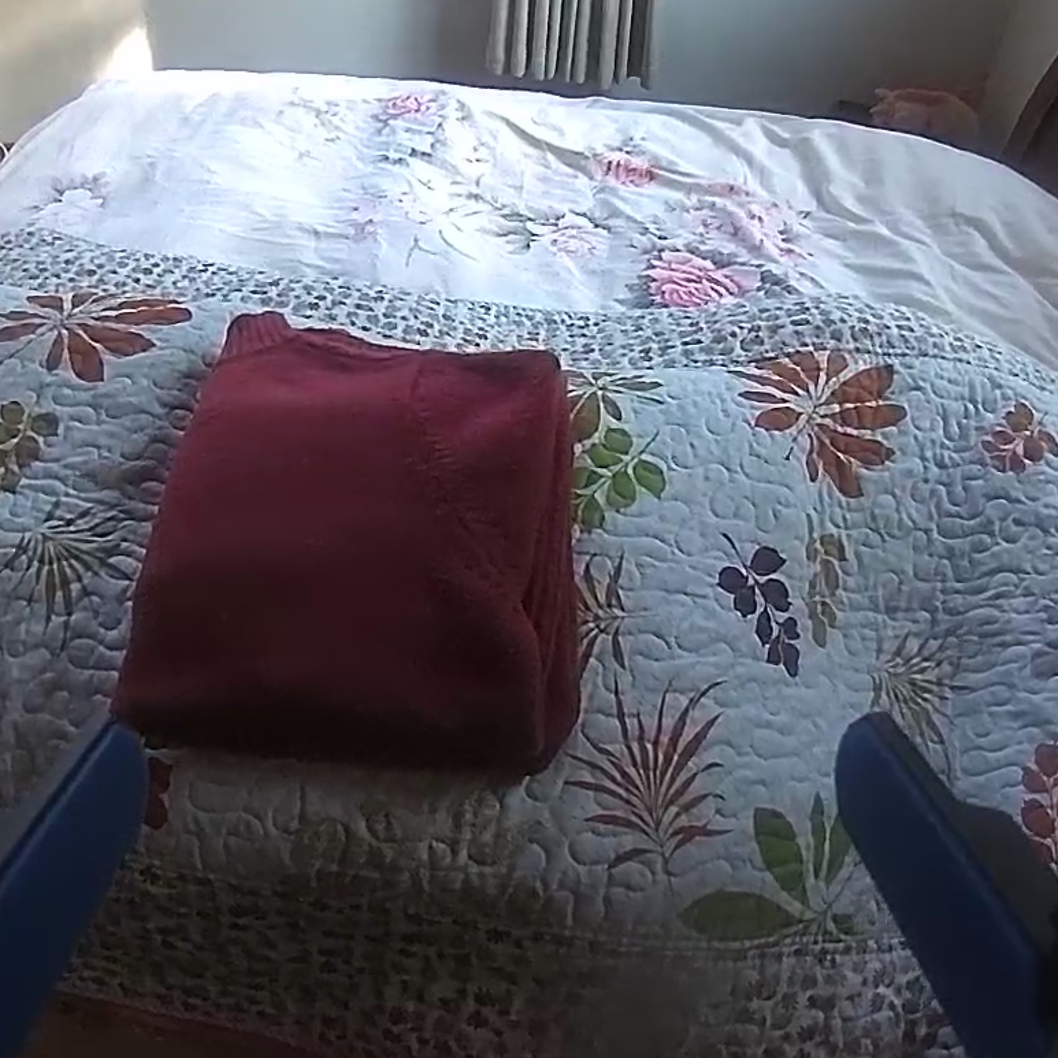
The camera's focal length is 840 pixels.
[request] Before I do anything, I need to know how wide the red cloth at pixel (353, 586) is. Report lengths in m. A rough figure will do. Number only.
[reply] 0.24
